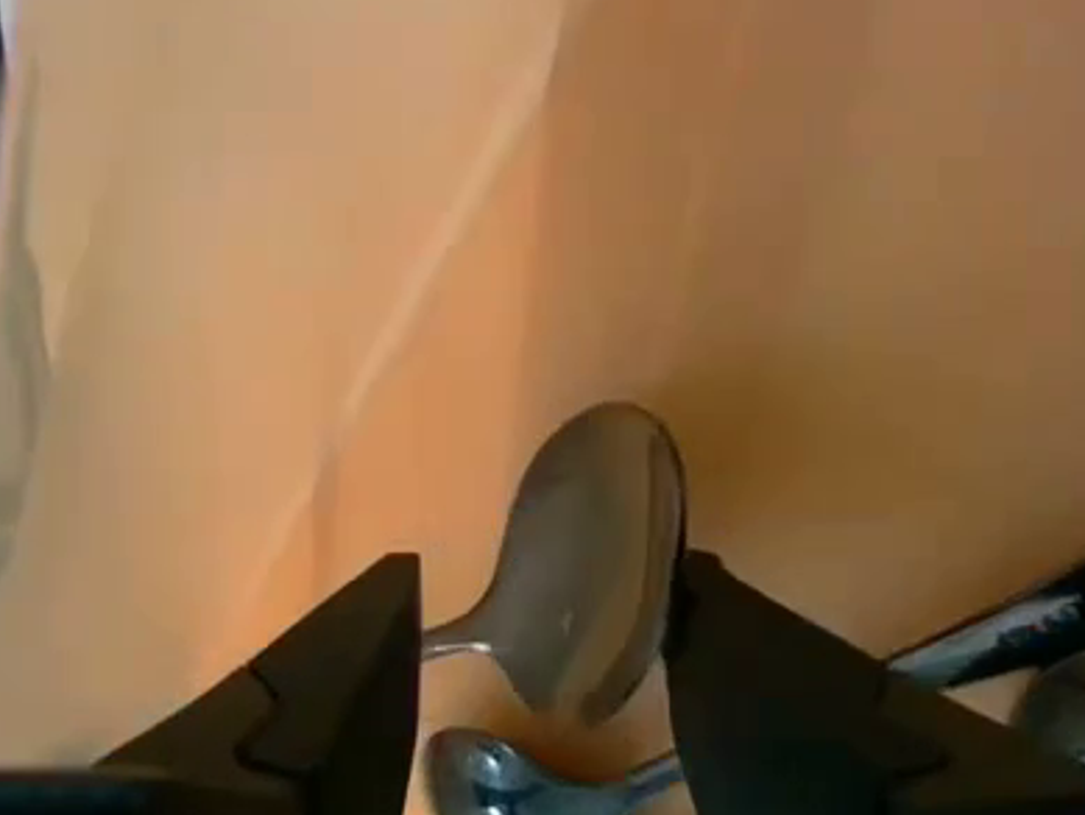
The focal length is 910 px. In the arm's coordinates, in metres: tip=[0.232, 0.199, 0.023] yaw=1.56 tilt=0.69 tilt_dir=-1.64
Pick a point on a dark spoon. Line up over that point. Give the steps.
Dark spoon: pixel (592, 559)
Going straight down, the gripper lands at: (580, 571)
Error right in the image ≈ 0.001 m
Error up in the image ≈ 0.002 m
Image right, in the arm's axes = (cos(yaw), sin(yaw)) = (cos(1.56), sin(1.56)) = (0.011, 1.000)
Image up, in the arm's axes = (-sin(yaw), cos(yaw)) = (-1.000, 0.011)
Move = error right × image right + error up × image up = 0.001 × (0.011, 1.000) + 0.002 × (-1.000, 0.011) = (-0.002, 0.001) m
New position = tip + move = (0.232, 0.199) + (-0.002, 0.001) = (0.230, 0.200) m
Distance to move = √((-0.002)² + 0.001²) = 0.002 m
Lined up before moving (within 0.02 m)? 0.002 < 0.02, so yes
